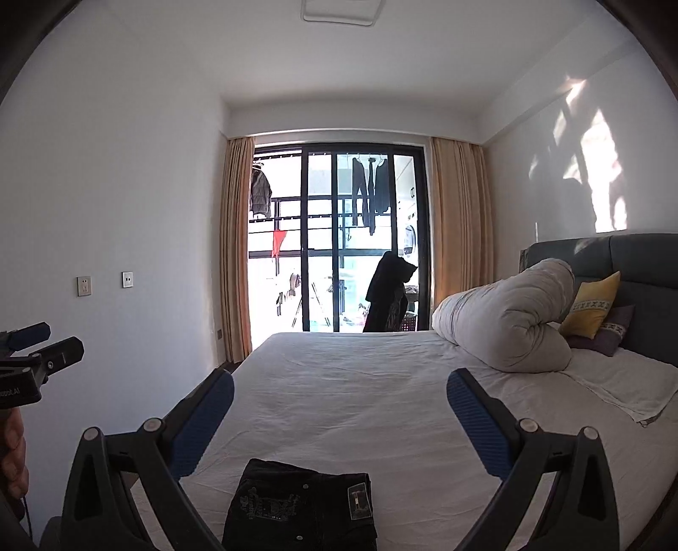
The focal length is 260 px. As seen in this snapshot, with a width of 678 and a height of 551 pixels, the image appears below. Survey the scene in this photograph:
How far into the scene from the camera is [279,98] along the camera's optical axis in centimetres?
234.0

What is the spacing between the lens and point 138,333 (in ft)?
3.863

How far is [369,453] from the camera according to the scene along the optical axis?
0.569m

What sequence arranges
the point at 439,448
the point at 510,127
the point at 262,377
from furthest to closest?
the point at 510,127 > the point at 262,377 > the point at 439,448

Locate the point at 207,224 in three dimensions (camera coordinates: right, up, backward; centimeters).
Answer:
(-122.1, 64.7, -218.8)

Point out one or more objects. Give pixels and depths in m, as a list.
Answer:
- pants (301, 507): 0.360 m

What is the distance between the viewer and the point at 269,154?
111.09 inches

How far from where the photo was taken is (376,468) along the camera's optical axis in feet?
1.672

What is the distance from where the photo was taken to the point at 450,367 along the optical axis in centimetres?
111.0

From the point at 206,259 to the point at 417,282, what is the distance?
2.292 m

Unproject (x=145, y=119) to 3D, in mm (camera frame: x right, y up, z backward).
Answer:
(-1222, 1103, -1032)

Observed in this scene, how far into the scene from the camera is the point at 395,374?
3.486 feet

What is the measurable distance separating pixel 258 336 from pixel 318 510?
8.974 ft

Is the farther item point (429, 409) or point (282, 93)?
point (282, 93)

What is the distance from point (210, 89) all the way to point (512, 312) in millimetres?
3059

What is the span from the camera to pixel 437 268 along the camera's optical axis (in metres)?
2.777

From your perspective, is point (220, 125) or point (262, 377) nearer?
point (262, 377)

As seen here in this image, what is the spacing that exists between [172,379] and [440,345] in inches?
70.29
